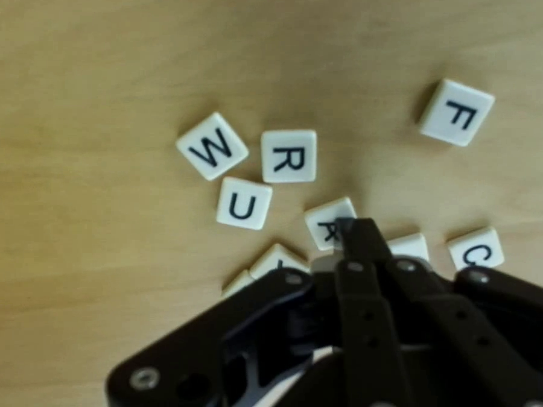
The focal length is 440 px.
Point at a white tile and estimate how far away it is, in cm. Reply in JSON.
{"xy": [461, 104], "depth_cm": 14.4}
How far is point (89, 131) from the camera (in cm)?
15.2
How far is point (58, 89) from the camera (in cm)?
14.4
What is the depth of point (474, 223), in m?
0.174
